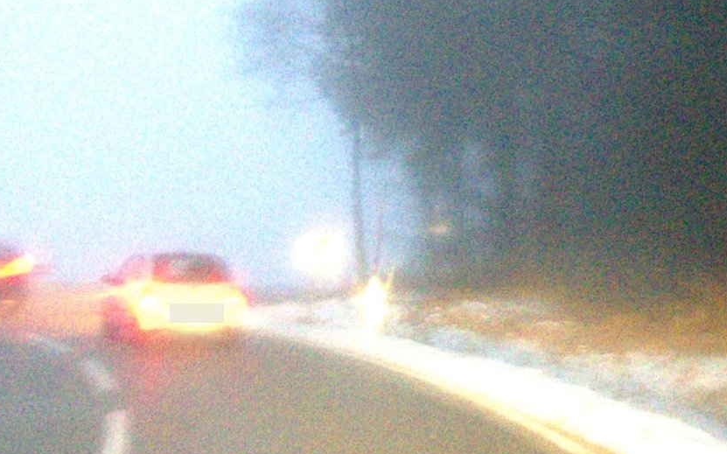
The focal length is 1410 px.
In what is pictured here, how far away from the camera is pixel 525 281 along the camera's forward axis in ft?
122

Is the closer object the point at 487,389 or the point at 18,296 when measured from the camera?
the point at 487,389

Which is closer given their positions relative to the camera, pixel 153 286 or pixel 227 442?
pixel 227 442

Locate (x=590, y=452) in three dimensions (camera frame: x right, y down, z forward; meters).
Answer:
(1.65, 1.56, 10.12)

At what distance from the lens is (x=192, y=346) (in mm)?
20616

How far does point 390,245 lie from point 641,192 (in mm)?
5720

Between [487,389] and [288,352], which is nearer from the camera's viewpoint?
[487,389]

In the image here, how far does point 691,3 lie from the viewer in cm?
2188

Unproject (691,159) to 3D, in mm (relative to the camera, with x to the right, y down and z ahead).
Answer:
(5160, -1019, 21934)

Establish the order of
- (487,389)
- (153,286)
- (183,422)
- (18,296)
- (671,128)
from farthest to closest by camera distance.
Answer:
(18,296) → (671,128) → (153,286) → (487,389) → (183,422)

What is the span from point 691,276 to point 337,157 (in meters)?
6.79

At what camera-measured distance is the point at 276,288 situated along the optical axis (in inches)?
994

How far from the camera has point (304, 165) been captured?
25238 mm

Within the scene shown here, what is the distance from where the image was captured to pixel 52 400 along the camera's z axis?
14972 millimetres

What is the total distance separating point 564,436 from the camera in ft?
35.9

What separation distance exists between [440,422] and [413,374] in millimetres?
4652

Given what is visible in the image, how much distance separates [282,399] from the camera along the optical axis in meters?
14.3

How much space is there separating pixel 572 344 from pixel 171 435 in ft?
34.0

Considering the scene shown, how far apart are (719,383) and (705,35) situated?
244 inches

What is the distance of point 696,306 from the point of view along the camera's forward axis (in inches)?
929

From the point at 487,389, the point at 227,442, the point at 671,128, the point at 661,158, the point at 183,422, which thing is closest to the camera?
the point at 227,442

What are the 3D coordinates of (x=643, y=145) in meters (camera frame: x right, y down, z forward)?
(4.56, -1.27, 22.72)

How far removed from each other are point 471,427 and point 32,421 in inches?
162
